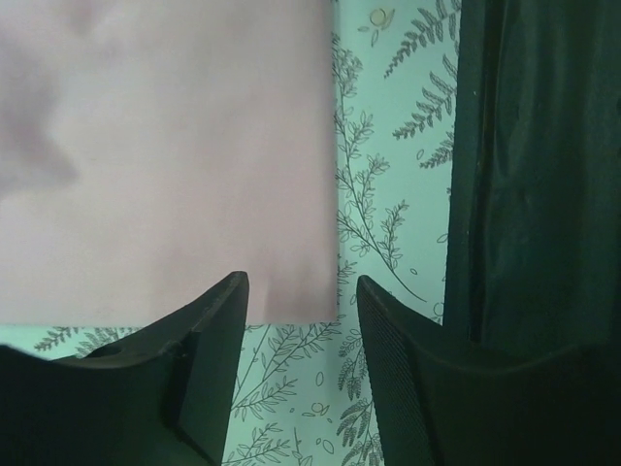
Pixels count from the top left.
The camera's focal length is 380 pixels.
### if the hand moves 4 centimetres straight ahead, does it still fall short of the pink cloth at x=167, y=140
Yes.

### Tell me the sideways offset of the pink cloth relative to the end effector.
6.9 centimetres left.

